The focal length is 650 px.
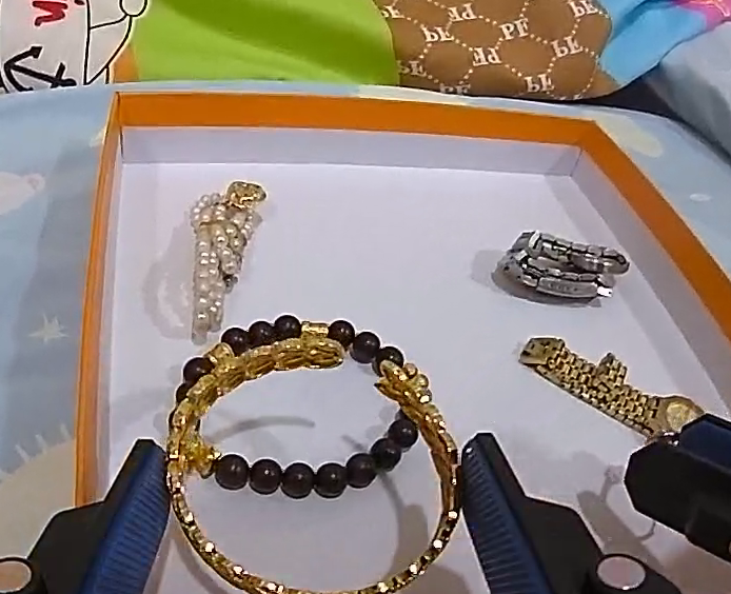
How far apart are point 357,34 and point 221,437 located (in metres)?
0.249

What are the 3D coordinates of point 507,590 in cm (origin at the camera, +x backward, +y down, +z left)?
(-9.2, 4.6, -2.3)

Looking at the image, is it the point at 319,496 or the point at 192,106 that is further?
the point at 192,106

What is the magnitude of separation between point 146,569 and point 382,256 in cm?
14.6

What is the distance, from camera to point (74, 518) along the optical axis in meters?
0.089

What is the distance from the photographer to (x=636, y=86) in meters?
0.405

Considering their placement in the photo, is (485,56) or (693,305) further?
(485,56)

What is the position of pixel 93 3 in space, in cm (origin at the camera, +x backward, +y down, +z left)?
(-29.2, -15.3, 14.0)

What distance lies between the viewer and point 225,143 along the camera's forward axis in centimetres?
23.9

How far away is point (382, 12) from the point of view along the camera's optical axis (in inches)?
13.28

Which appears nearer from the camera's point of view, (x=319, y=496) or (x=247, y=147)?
(x=319, y=496)

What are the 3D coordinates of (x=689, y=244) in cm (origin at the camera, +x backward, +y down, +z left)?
(-22.6, -1.9, -12.4)

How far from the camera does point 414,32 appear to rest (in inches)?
13.25

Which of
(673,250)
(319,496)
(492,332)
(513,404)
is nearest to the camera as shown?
(319,496)

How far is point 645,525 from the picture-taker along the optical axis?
6.55 inches

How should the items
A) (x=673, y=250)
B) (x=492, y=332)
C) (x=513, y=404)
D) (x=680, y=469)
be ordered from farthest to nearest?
(x=673, y=250), (x=492, y=332), (x=513, y=404), (x=680, y=469)

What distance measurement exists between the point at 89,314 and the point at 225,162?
11.6cm

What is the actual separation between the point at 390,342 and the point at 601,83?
0.270 metres

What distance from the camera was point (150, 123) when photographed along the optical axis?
0.225m

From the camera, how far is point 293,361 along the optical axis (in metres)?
0.148

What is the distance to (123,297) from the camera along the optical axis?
7.30 inches

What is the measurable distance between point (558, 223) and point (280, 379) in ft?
0.479

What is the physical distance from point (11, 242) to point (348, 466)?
0.131 metres
